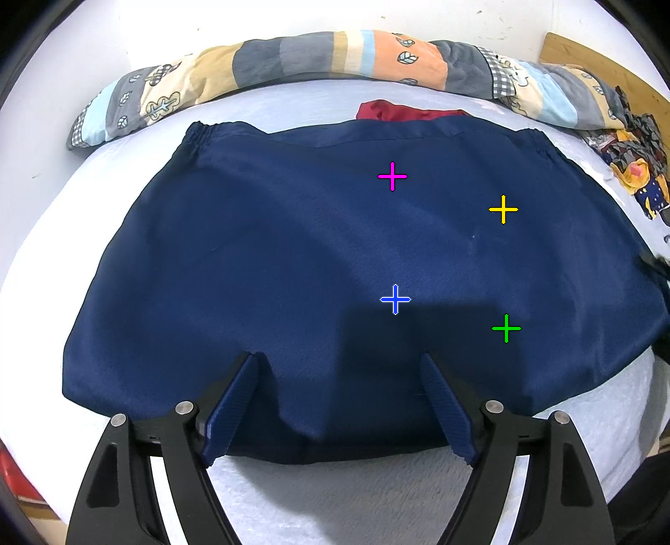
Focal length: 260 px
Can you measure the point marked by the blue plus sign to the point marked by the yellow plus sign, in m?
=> 0.109 m.
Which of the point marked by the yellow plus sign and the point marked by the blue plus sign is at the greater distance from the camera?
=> The point marked by the yellow plus sign.
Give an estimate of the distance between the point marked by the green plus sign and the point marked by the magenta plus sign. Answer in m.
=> 0.119 m.
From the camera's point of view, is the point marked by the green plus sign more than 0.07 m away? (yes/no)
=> Yes.
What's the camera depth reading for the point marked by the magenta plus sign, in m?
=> 0.162 m.
